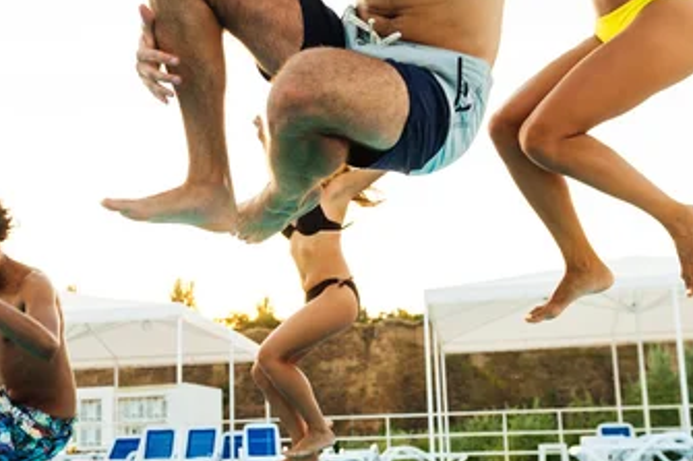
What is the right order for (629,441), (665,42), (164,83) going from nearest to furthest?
(164,83) < (665,42) < (629,441)

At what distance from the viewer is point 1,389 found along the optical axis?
4.37m

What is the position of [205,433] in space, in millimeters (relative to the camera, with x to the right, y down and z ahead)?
(-1608, 2325, 11600)

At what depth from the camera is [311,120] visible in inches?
83.9

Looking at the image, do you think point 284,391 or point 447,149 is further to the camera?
point 284,391

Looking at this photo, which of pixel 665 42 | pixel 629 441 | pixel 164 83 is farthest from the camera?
pixel 629 441

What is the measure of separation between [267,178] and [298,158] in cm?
23

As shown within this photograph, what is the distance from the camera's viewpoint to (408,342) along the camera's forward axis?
19105 millimetres

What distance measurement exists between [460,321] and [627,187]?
11.0m

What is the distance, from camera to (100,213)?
7.99ft

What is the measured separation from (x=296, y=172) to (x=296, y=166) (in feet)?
0.09

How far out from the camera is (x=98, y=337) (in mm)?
15048

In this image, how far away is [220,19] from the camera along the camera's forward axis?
92.6 inches

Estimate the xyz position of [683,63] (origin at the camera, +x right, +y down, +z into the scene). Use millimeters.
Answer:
(867, -433, 2773)

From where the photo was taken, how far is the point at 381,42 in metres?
2.40

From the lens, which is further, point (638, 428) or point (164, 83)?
point (638, 428)

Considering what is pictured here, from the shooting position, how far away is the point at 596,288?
3.20 meters

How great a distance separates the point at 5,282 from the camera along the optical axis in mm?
4370

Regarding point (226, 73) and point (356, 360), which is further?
point (356, 360)

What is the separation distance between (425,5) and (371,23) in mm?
142

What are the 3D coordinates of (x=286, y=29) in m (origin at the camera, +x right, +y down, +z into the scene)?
(-0.14, -0.46, 2.34)

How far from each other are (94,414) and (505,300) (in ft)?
21.2

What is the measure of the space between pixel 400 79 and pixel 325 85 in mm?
246
